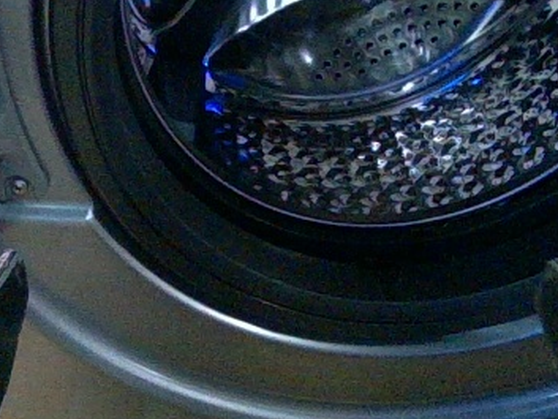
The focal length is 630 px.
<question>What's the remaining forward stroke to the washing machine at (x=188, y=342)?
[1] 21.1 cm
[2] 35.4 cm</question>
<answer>1</answer>
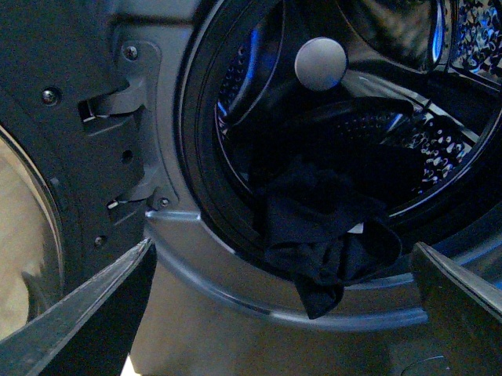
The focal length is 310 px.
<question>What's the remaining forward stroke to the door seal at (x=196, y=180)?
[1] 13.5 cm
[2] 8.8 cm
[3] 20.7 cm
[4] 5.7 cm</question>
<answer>3</answer>
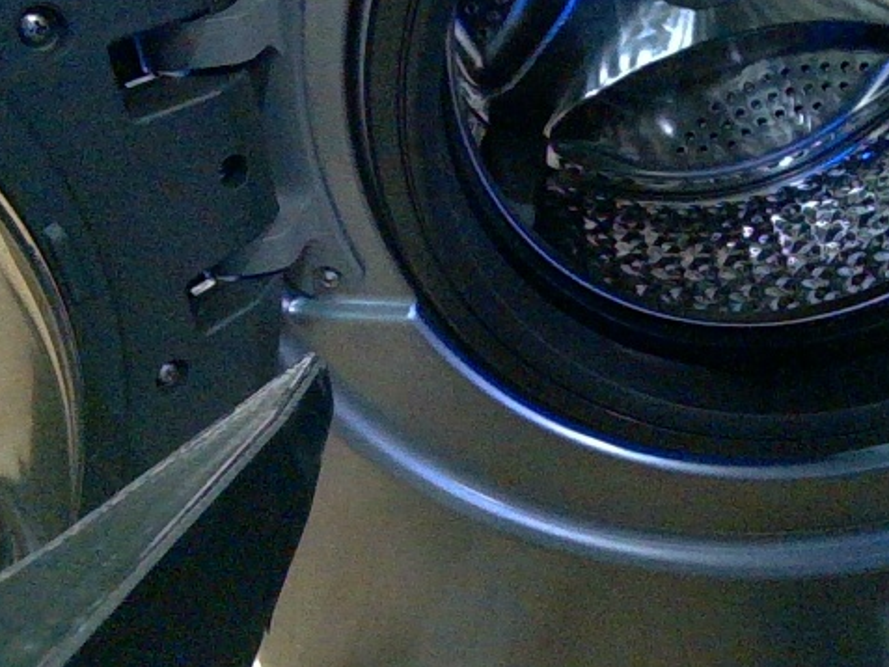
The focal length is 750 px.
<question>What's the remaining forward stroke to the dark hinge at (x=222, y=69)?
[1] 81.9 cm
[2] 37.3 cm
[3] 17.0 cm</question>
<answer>3</answer>
